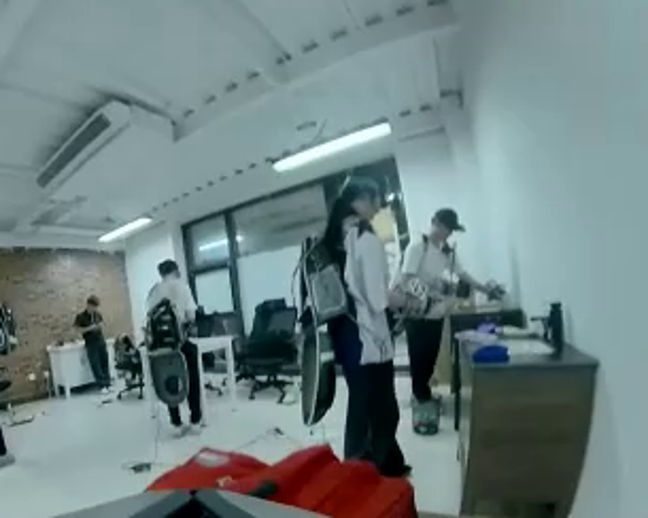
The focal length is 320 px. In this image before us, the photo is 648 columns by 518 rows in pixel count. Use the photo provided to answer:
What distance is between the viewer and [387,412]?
4.505 feet

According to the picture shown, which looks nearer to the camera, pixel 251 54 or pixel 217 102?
pixel 251 54

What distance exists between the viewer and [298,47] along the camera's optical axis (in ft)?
7.985

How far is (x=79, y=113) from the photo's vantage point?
222.9 centimetres

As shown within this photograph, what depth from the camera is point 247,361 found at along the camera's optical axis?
348.3 cm

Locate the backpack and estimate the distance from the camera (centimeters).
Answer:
(304,478), 26.2 centimeters

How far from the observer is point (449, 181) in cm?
360.7

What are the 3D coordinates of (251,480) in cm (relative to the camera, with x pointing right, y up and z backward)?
(-5.4, -20.3, -24.8)

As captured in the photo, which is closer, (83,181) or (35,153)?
(35,153)

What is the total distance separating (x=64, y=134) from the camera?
2.371m

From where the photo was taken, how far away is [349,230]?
147.5 cm

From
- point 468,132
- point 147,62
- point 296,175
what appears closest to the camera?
point 147,62

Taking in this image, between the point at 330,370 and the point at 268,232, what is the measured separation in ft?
10.972

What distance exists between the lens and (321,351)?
1.374 meters

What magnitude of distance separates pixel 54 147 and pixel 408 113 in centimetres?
367.4

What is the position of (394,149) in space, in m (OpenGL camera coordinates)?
(0.807, 1.217, -3.845)

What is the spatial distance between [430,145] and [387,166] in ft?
1.776

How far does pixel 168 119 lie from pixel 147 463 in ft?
9.872
